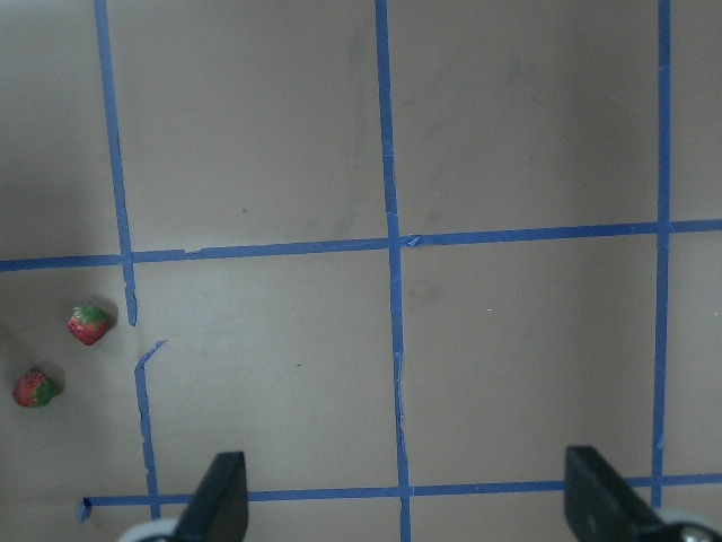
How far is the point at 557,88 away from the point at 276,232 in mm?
267

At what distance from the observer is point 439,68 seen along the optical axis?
17.25 inches

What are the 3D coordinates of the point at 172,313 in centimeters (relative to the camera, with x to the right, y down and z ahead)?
(-17.2, 3.7, 47.2)

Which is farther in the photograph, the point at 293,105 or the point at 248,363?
the point at 248,363

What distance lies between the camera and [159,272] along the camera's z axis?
1.534 feet

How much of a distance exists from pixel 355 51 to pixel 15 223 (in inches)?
13.28

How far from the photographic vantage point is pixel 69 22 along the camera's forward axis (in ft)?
1.455

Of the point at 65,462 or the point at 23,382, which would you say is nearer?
the point at 23,382

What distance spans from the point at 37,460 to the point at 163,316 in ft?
0.623

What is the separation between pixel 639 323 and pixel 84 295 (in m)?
0.496

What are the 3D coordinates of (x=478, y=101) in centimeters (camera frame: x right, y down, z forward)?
(9.8, -14.4, 44.0)

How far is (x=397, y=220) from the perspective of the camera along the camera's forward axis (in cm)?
45.6

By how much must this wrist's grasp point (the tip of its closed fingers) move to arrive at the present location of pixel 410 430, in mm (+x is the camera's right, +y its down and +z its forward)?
(31, 87, 320)

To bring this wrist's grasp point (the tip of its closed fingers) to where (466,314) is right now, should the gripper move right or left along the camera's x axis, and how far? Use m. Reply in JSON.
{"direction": "right", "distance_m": 0.080}

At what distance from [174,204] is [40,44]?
177mm

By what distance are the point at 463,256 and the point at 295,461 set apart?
24.3 cm

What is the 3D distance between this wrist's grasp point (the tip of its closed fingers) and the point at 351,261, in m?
0.310

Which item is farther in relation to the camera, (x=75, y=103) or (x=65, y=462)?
(x=65, y=462)

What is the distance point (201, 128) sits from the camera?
451mm

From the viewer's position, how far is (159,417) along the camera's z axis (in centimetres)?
48.5

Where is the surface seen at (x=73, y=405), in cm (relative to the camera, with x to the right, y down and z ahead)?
(-26.9, 12.4, 48.6)

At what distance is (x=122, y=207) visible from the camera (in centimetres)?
46.1

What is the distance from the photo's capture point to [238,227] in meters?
0.461

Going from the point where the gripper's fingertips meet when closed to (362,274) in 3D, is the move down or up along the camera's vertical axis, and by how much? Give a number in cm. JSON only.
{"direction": "up", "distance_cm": 5.6}

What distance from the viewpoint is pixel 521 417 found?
0.475 metres
